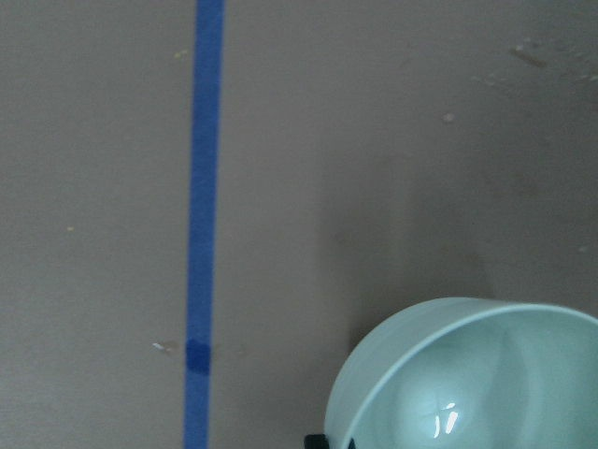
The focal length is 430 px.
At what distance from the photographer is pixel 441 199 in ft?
0.57

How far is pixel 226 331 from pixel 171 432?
4.9cm

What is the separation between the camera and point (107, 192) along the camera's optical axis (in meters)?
0.17

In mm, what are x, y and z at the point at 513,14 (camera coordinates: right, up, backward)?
(83, 82, -167)

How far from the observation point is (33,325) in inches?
6.63

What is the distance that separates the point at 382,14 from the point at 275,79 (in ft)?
0.15

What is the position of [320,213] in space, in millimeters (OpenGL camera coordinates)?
(8, 5, -171)

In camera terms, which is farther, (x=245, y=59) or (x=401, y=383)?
(x=401, y=383)

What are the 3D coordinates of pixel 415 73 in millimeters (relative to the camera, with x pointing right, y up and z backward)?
(45, 59, -167)

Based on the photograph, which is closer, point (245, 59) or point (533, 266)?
point (245, 59)

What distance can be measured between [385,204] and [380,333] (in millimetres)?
52

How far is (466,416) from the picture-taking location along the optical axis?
0.614ft

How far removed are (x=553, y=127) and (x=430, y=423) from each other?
0.13 m

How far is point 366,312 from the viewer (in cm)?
17.8

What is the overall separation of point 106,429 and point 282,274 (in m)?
0.10

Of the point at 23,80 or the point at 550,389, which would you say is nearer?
the point at 23,80

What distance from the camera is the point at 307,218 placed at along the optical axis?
0.17 m

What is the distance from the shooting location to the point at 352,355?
178mm

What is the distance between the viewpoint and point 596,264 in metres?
0.18

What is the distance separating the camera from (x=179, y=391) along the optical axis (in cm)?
17.7

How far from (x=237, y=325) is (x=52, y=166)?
0.302 feet
